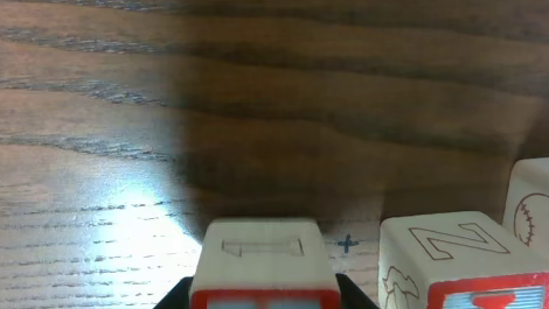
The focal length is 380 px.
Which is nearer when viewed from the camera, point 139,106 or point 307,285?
point 307,285

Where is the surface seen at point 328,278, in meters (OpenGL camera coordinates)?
(0.011, -0.026, -0.078)

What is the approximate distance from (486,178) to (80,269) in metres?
0.122

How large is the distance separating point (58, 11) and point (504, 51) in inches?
4.40

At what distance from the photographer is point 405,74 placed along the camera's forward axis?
0.100 meters

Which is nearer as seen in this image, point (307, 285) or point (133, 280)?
point (307, 285)

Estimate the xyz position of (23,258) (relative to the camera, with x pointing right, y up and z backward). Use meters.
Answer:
(-0.074, -0.031, -0.107)

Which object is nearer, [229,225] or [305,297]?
[305,297]

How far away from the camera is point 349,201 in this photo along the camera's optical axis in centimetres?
10.9

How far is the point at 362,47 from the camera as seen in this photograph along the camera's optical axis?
9.7 cm

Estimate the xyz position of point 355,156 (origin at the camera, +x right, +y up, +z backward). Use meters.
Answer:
(0.022, -0.001, -0.105)

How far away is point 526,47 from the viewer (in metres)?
0.100

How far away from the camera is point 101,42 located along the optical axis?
0.303ft

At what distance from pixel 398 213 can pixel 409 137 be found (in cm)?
2.3

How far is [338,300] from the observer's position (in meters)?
0.077

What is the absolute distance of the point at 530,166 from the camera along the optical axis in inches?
4.11

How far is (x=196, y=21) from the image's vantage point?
92 millimetres

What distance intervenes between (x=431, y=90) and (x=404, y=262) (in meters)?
0.045

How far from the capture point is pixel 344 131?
4.05 inches

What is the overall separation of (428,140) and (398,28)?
3.1 centimetres

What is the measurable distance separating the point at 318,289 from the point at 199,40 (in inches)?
2.53
